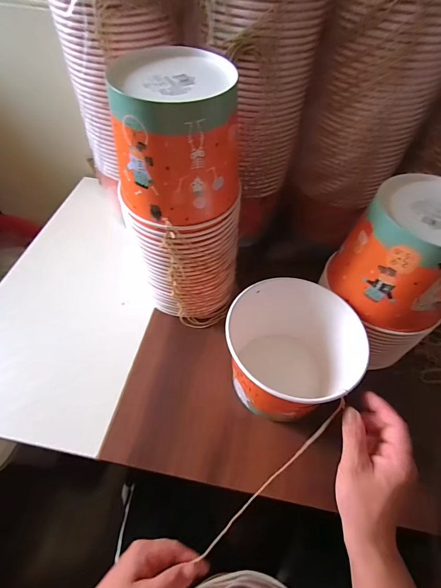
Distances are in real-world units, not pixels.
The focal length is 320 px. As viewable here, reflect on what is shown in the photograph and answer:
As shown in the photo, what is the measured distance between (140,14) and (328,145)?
0.965 ft

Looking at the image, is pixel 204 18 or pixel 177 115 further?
pixel 204 18

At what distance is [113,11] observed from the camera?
371 millimetres

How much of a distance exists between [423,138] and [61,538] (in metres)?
1.551

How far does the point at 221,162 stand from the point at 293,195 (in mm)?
315

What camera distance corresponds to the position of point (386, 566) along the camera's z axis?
0.274 m

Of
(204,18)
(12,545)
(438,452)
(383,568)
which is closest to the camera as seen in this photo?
(383,568)

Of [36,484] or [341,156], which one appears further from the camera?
[36,484]

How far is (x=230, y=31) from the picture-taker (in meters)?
0.367

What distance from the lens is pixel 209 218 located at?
385 mm

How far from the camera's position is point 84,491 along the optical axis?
122.3cm

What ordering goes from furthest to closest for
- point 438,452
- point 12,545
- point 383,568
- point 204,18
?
point 12,545
point 438,452
point 204,18
point 383,568

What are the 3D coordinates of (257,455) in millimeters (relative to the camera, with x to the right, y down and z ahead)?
(49, 212, 416)

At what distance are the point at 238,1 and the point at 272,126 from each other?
144 mm

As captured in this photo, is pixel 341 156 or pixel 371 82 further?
pixel 341 156

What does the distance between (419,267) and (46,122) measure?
127.8cm

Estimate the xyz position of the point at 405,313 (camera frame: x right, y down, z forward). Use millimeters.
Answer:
(220, 23, 375)

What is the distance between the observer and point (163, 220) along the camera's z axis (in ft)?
1.215

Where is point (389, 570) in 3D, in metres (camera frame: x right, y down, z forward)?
(0.147, 0.240, 0.274)

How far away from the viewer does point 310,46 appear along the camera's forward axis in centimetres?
39.7

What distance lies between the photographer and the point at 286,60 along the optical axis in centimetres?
39.2

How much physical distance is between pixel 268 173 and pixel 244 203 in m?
0.062

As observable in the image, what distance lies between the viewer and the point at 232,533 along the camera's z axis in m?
0.830
